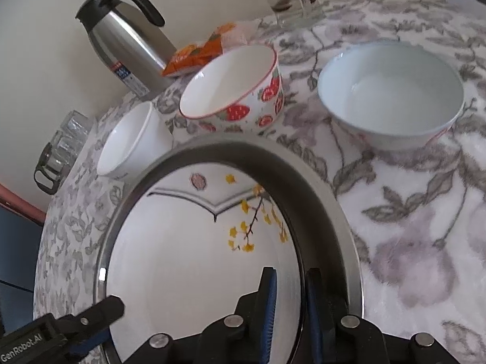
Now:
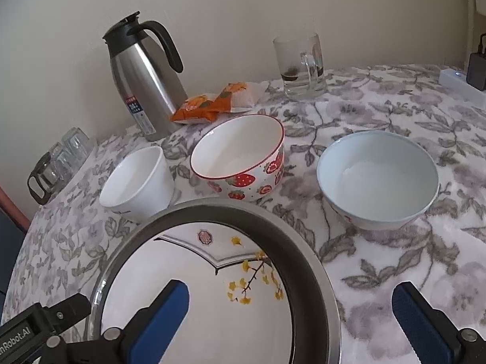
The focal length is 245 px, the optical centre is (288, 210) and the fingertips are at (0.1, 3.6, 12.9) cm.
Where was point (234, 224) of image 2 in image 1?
[227, 159]
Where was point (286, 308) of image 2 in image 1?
[292, 251]
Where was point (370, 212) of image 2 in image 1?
[388, 126]
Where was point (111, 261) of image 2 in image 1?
[110, 228]
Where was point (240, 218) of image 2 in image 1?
[232, 151]
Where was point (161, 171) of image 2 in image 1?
[154, 125]
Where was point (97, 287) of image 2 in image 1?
[99, 259]
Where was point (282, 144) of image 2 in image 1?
[276, 67]
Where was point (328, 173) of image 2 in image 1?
[333, 89]
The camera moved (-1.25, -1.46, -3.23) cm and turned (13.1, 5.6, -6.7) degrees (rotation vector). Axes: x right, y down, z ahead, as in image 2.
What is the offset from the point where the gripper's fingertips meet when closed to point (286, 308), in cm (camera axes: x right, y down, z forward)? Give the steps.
Same point in image 1: (292, 251)
Lens distortion: small
Corrected for the turn = (292, 251) rotated by (-13.1, -5.6, 6.7) degrees = (259, 311)
Shift in x = 259 − 286 = -27 px
Pixels from centre = 259 − 288 = -29 px
Depth = (focal length × move right − pixels from centre × move ahead) ÷ shift = (245 × (-1.25) − (-29) × (-3.23)) ÷ (-27) = (-306.25 − 93.67) ÷ (-27) = -399.92 ÷ (-27) = 14.8 cm
Right of the camera ≈ -0.1 cm
Down from the camera ≈ 6.3 cm
Offset = (right, down, depth) − fingertips = (-0.1, 6.3, 14.8) − (0.1, 3.6, 12.9) = (-0.2, 2.7, 1.9) cm
Would the fingertips close on that exact spot? no
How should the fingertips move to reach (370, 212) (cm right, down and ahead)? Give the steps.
Same point in image 1: (388, 126)
Lens distortion: too large to triangulate
Estimated depth ≈ 22.4 cm
Right of the camera ≈ 7.9 cm
Down from the camera ≈ 0.2 cm
Offset = (right, down, depth) − fingertips = (7.9, 0.2, 22.4) − (0.1, 3.6, 12.9) = (7.8, -3.4, 9.5) cm
Would the fingertips close on that exact spot? no
